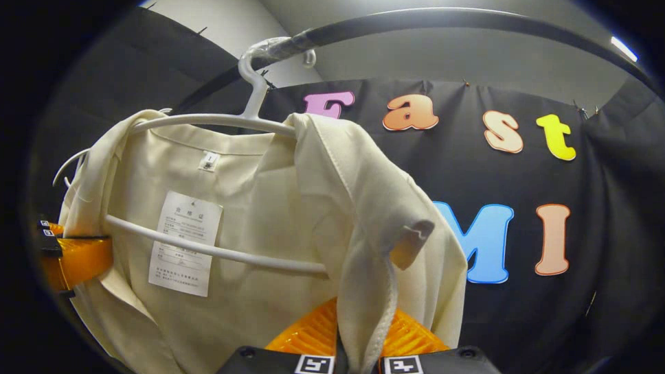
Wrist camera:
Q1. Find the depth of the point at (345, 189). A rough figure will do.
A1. Approximately 11 centimeters.

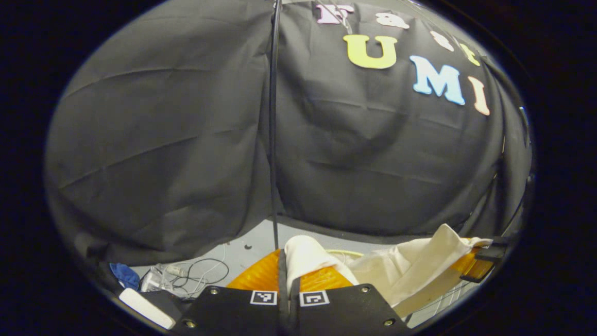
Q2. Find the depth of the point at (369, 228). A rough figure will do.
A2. Approximately 95 centimeters.

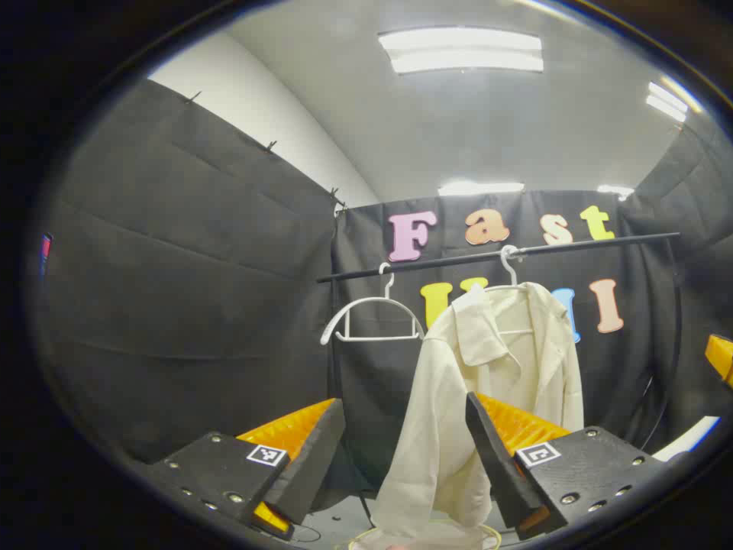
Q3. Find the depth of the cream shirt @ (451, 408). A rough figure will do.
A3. Approximately 31 centimeters.

